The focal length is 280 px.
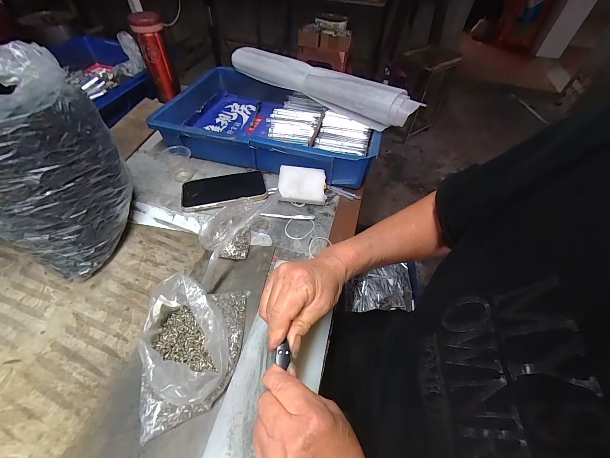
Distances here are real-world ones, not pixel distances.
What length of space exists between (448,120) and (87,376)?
1.901 meters

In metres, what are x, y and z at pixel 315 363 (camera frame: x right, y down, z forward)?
(0.013, 0.157, 0.324)

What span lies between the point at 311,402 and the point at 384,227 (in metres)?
0.212

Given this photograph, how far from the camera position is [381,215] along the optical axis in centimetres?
140.5

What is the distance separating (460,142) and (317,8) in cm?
110.2

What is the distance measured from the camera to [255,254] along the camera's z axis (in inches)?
16.46

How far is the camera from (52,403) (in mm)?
288

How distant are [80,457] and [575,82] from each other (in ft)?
8.455

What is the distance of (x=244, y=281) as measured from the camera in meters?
0.386

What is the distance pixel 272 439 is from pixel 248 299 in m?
0.190

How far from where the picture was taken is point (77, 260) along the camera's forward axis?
361 mm

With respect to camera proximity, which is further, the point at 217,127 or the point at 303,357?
the point at 217,127

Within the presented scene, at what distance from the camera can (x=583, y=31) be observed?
5.546 ft

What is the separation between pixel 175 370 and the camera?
27.9 centimetres

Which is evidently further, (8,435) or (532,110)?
(532,110)

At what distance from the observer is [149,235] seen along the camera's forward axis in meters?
0.432

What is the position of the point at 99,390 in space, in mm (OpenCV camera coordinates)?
(-221, 173, 298)

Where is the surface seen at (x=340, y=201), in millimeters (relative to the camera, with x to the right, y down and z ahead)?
(64, -50, 496)

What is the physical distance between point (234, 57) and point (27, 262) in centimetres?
53.5

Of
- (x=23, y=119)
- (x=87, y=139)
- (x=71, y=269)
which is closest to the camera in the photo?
(x=23, y=119)

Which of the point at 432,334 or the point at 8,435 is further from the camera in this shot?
the point at 8,435

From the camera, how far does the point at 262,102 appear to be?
2.232ft

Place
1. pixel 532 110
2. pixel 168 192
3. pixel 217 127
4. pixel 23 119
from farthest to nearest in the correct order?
pixel 532 110 > pixel 217 127 > pixel 168 192 > pixel 23 119
